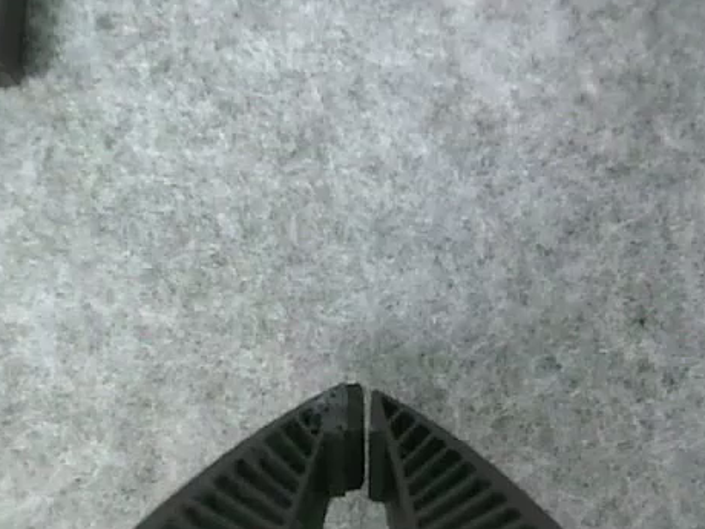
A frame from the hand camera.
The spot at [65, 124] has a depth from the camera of 15 centimeters.
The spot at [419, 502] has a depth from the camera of 10 centimeters.
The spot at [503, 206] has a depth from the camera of 14 centimeters.
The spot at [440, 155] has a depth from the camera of 14 centimeters.
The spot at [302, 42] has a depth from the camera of 15 centimeters.
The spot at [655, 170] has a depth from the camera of 14 centimeters.
